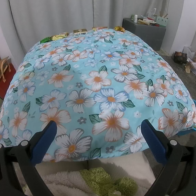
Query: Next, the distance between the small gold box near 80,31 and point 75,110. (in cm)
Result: 44.5cm
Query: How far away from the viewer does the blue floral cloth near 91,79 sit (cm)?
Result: 26.5cm
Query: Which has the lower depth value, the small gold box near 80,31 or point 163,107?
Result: point 163,107
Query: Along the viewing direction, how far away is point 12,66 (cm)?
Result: 85.7cm
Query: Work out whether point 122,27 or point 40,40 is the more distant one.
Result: point 40,40
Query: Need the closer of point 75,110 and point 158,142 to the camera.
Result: point 158,142
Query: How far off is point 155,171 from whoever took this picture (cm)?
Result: 50.2cm
